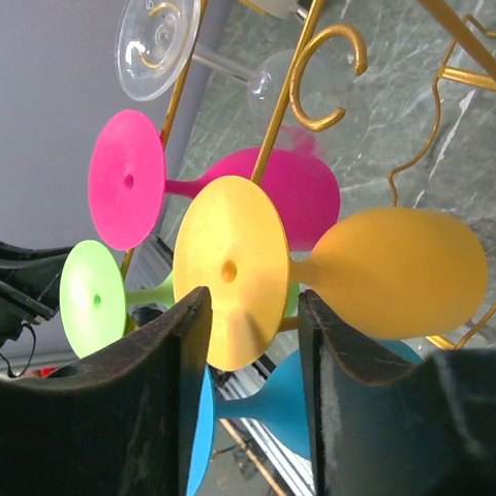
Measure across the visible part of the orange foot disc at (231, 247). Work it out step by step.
Physical size ≈ 7.3 cm
Edges: (231, 176), (231, 371)
Size in pixels = 371 - 176 = 195 px
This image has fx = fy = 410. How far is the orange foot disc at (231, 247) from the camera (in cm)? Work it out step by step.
Distance from the camera = focal length * physical size / size in pixels = 410 * 7.3 / 195 = 15.3 cm
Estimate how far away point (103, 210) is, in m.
0.232
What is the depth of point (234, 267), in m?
0.158
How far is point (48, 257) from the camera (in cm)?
45.7
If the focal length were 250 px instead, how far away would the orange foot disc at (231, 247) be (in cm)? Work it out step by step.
Distance from the camera = focal length * physical size / size in pixels = 250 * 7.3 / 195 = 9.4 cm
